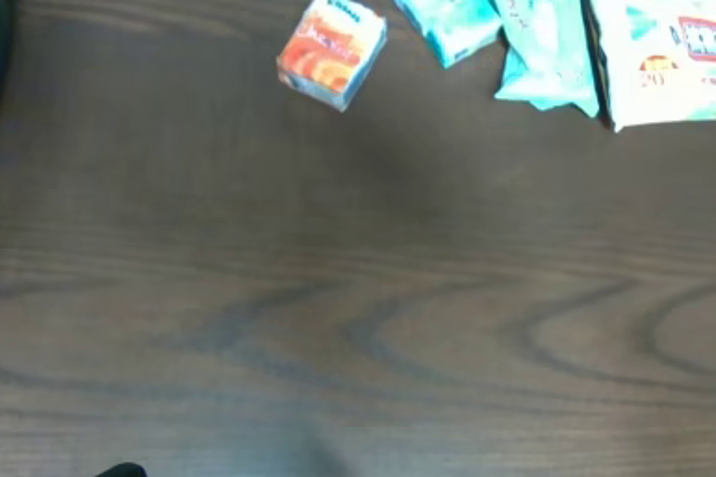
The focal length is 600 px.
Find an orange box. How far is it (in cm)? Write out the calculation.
Position in the image: (336, 41)
Endpoints: (305, 94), (359, 5)
Size in pixels = sqrt((359 - 305)^2 + (94 - 5)^2) = 104 px
Actual size ≈ 7.5 cm
Depth = focal length * actual size / size in pixels = 600 * 7.5 / 104 = 43.3 cm
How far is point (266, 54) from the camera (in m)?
0.43
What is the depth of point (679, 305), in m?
0.45
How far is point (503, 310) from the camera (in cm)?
42.7
